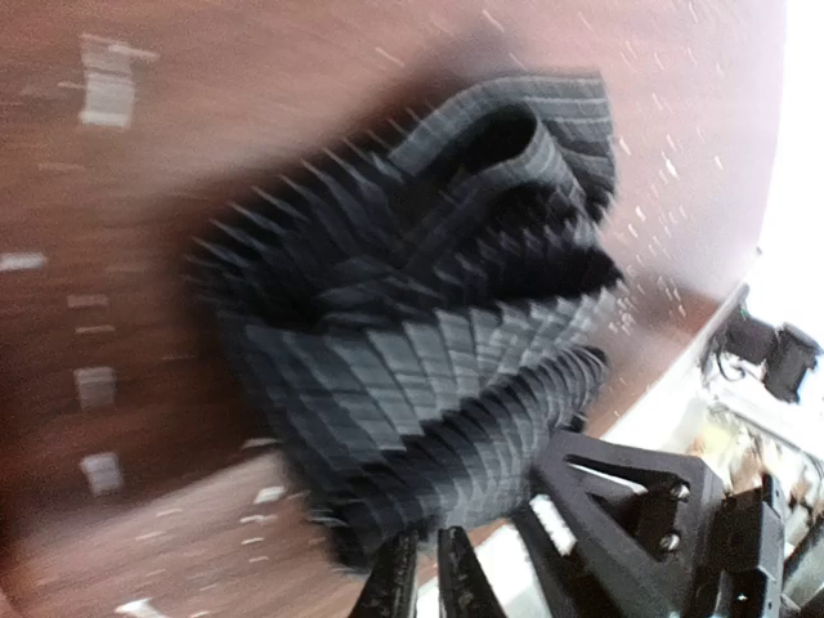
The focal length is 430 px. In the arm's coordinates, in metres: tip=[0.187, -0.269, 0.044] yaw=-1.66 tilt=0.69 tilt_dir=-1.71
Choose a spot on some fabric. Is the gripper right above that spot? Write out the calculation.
Fabric: at (404, 295)
Going straight down, the gripper lands at: (341, 451)
Offset right in the image ≈ 0.010 m
Offset up in the image ≈ 0.054 m
Image right, in the arm's axes = (cos(yaw), sin(yaw)) = (cos(-1.66), sin(-1.66)) = (-0.089, -0.996)
Image up, in the arm's axes = (-sin(yaw), cos(yaw)) = (0.996, -0.089)
Move = offset right × image right + offset up × image up = 0.010 × (-0.089, -0.996) + 0.054 × (0.996, -0.089) = (0.053, -0.015) m
Target = tip + move = (0.187, -0.269) + (0.053, -0.015) = (0.240, -0.284) m
Length of the move = √(0.053² + (-0.015)²) = 0.055 m
Lined up (within 0.02 m)? 0.055 ≥ 0.02, so no
